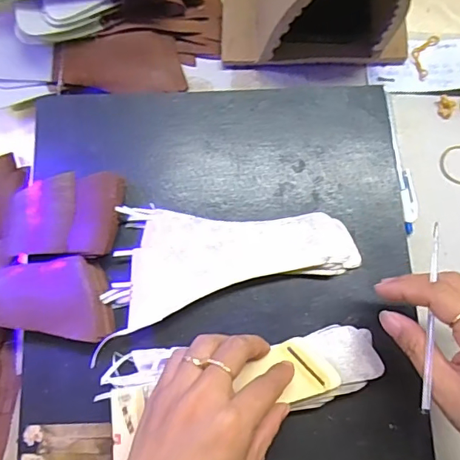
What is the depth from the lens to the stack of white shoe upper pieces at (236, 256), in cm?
37.5
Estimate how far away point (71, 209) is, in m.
0.362
